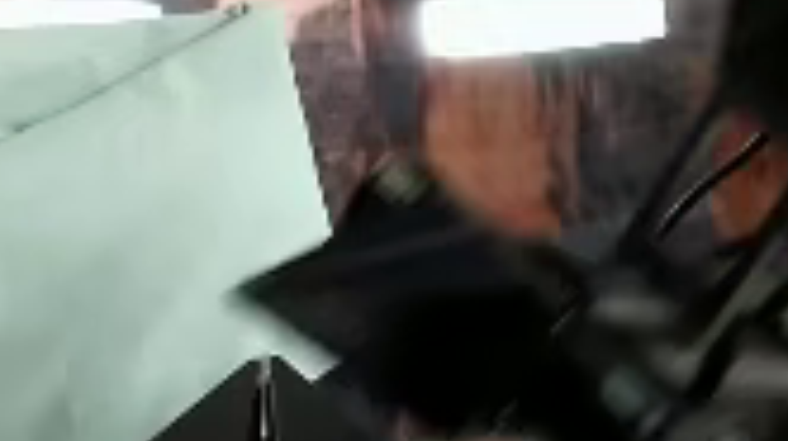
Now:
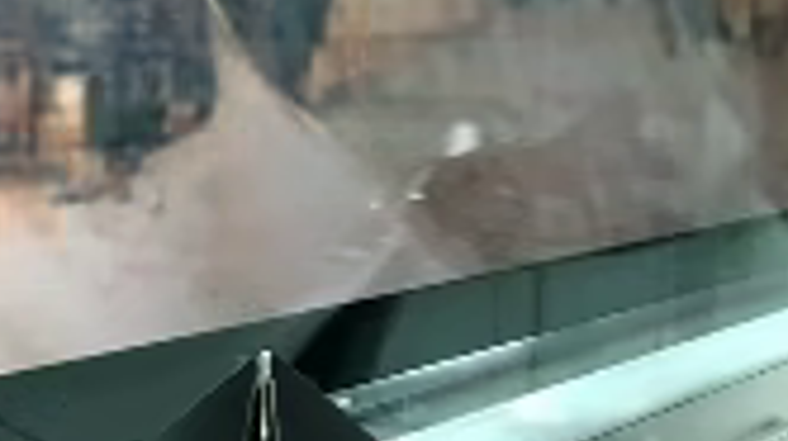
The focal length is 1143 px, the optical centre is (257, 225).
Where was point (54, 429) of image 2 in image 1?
out of view
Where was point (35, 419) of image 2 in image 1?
out of view
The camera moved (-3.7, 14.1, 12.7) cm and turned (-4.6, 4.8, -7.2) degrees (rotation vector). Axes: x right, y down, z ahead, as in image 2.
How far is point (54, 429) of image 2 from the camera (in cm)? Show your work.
Same point in image 1: out of view, so can't triangulate
Estimated depth: about 46.3 cm
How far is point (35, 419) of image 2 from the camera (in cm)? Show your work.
Same point in image 1: out of view, so can't triangulate
Estimated depth: about 45.8 cm
